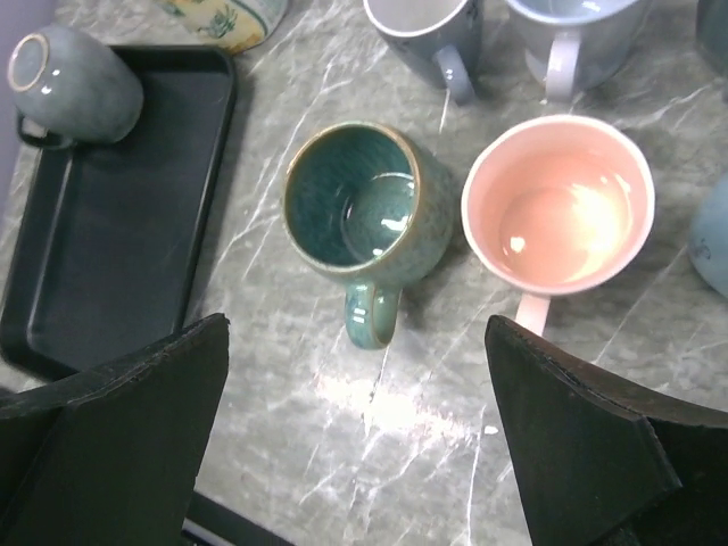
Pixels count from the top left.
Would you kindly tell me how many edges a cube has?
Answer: Twelve edges
does the camera sit more than 10cm from the spot at pixel (344, 516)
Reply YES or NO.
Answer: YES
Does the teal mug at (364, 205) sit beyond the 70cm mark from the camera? Reply YES or NO.
Answer: NO
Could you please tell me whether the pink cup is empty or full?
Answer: Empty
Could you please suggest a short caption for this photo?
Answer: Gripper above assorted mugs
Where along the depth axis is the spot at pixel (432, 178), counting from the camera in cm? Leave out the unit.
Answer: 25.6
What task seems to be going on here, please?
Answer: Moving mugs onto a tray
